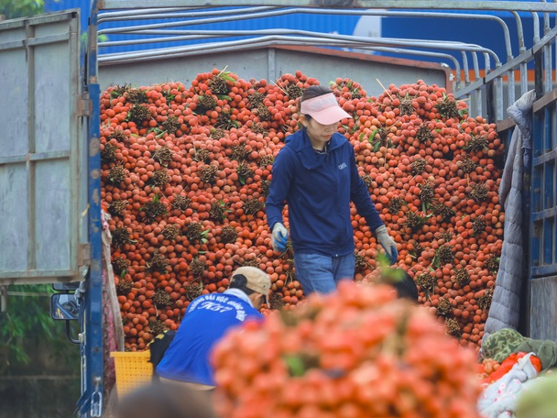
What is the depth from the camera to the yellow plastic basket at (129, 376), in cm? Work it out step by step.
Edges: (122, 351), (122, 396)
True span across the view ≈ 27.1 cm
Span in pixels = 396 - 351 = 45 px
Focal length ≈ 2360 px
Depth = focal length · true span / span in pixels = 2360 · 27.1 / 45 = 1421.2 cm
